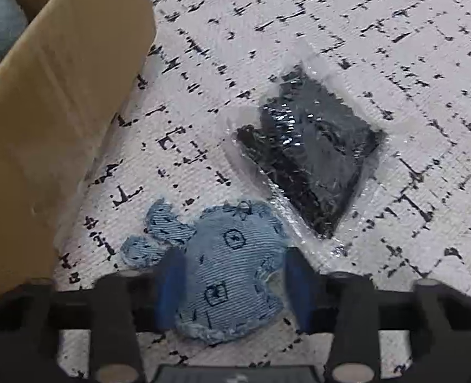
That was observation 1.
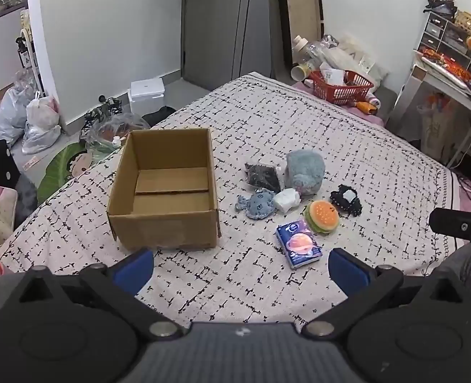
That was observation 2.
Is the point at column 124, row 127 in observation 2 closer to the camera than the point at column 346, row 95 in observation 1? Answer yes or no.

no

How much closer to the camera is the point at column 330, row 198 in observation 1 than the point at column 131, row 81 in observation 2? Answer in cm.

127.6 cm

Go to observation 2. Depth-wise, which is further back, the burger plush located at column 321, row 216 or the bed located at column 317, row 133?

the bed

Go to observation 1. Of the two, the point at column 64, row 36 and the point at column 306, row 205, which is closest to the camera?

the point at column 64, row 36

